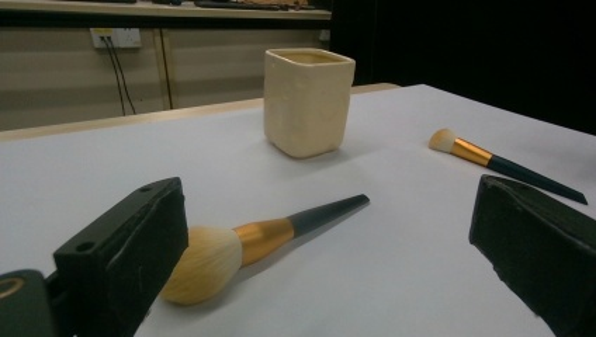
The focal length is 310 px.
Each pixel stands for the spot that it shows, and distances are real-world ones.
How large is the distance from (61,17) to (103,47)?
346 millimetres

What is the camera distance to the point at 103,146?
1.139ft

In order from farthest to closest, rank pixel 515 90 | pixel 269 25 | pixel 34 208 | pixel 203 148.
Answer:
1. pixel 269 25
2. pixel 515 90
3. pixel 203 148
4. pixel 34 208

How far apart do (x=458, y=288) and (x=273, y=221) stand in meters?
0.138

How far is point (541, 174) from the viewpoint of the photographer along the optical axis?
0.365m

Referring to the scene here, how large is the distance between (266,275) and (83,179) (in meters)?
0.210

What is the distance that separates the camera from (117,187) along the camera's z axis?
281mm

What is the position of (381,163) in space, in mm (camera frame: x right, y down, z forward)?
(100, -5, 361)

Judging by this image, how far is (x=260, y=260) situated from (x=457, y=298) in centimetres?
13.6

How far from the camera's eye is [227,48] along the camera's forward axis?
1.514m

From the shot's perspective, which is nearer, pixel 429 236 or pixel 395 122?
pixel 429 236

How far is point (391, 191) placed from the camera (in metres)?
0.309

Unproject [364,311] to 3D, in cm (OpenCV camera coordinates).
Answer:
(4.2, 8.9, 18.9)

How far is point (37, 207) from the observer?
0.250 metres

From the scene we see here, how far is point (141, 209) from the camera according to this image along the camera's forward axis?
0.071 meters

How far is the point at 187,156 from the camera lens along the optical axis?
34.1 centimetres

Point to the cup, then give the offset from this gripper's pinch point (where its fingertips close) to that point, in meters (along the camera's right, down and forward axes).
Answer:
[307,98], offset (0.000, -0.077, 0.198)

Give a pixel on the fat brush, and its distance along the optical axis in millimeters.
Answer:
[259, 243], 207 millimeters

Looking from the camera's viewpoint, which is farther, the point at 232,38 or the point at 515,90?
the point at 232,38
